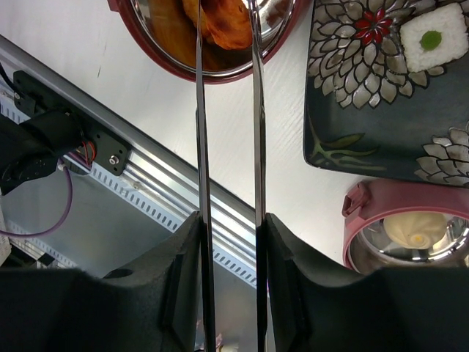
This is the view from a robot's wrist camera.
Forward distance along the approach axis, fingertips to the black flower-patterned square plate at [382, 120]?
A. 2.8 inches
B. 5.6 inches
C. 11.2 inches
B. 5.6 inches
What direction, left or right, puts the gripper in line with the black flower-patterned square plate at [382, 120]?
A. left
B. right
B. right
